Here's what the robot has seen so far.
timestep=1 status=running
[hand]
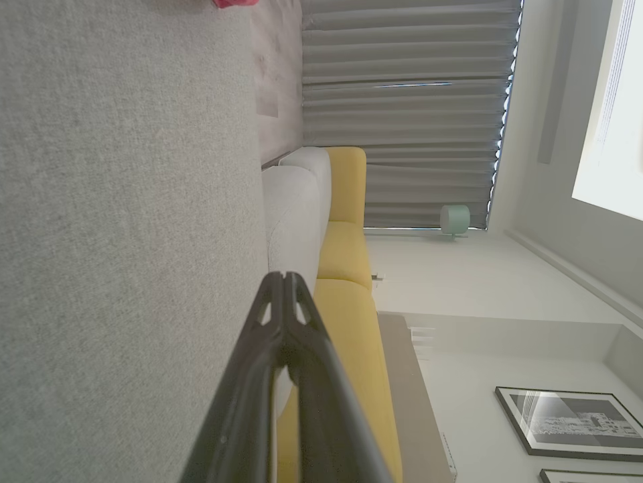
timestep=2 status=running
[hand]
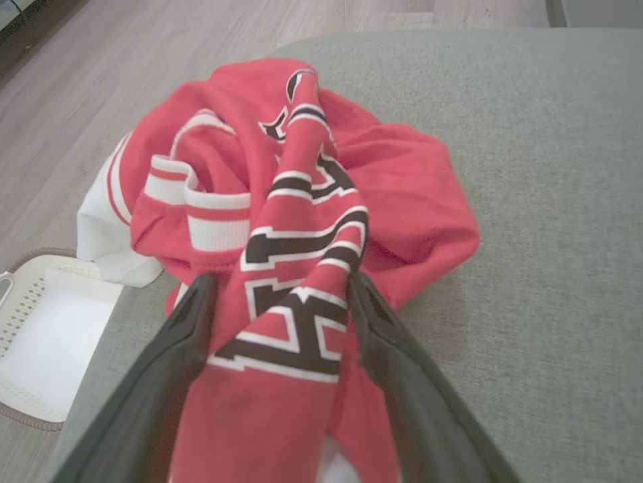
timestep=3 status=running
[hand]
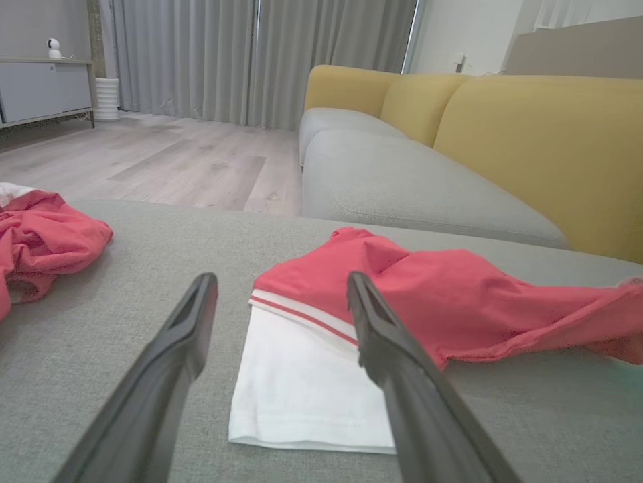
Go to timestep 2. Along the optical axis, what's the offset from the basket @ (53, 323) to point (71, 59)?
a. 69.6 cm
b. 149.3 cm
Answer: a
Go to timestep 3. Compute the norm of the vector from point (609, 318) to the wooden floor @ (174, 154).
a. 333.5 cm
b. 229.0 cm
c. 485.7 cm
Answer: b
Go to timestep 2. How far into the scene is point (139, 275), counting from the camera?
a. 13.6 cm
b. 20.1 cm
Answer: b
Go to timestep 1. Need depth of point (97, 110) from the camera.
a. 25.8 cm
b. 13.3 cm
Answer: b
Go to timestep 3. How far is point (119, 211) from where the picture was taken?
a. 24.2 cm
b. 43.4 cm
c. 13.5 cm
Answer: b
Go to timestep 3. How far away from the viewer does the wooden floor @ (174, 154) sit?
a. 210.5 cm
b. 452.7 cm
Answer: a
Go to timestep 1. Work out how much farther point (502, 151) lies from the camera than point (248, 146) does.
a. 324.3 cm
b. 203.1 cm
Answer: a
